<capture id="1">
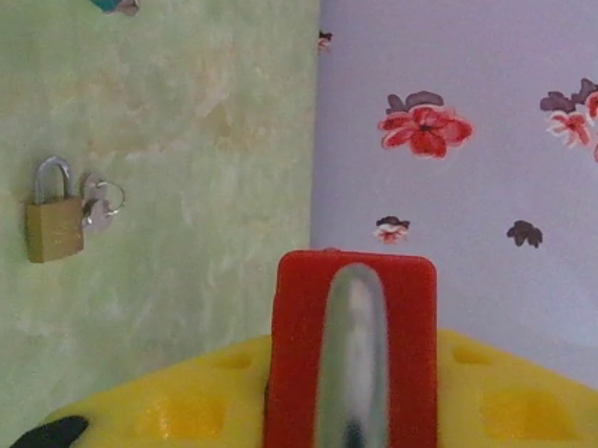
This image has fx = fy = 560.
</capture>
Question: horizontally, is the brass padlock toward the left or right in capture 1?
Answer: Left.

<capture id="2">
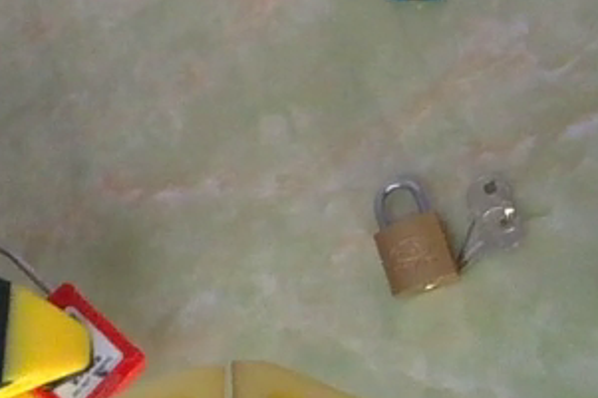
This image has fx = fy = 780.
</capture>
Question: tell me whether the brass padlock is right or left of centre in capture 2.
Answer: Right.

